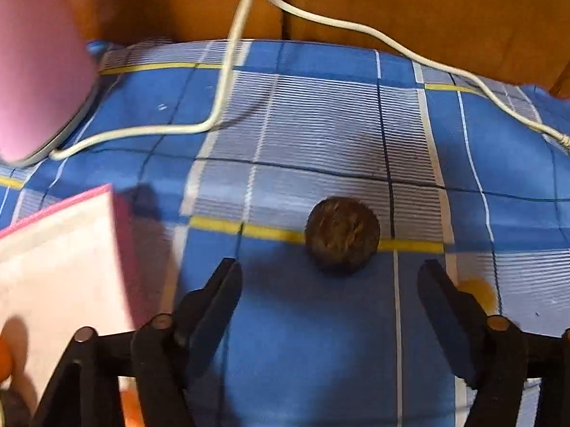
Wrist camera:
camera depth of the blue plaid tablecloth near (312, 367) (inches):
5.3
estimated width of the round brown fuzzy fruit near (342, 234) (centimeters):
4.3
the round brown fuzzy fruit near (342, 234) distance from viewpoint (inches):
6.2
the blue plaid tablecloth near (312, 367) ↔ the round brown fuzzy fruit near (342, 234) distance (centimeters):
7.5
